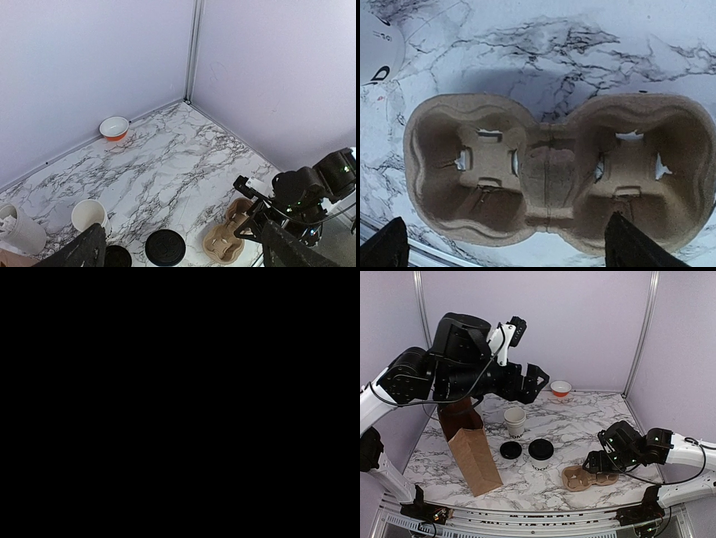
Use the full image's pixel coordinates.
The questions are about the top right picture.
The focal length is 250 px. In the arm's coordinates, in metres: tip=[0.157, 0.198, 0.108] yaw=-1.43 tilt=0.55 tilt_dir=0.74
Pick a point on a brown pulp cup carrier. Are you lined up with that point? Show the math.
Brown pulp cup carrier: pixel (561, 167)
Where the gripper would land: (534, 192)
Offset right in the image ≈ 0.017 m
Offset up in the image ≈ 0.017 m
Image right, in the arm's axes = (cos(yaw), sin(yaw)) = (cos(-1.43), sin(-1.43)) = (0.140, -0.990)
Image up, in the arm's axes = (-sin(yaw), cos(yaw)) = (0.990, 0.140)
Move = offset right * image right + offset up * image up = 0.017 * (0.140, -0.990) + 0.017 * (0.990, 0.140) = (0.019, -0.014) m
Goal = tip + move = (0.157, 0.198) + (0.019, -0.014) = (0.176, 0.184) m
Distance to move = sqrt(0.019^2 + (-0.014)^2) = 0.024 m
Lined up (within 0.02 m)? 0.024 >= 0.02, so no
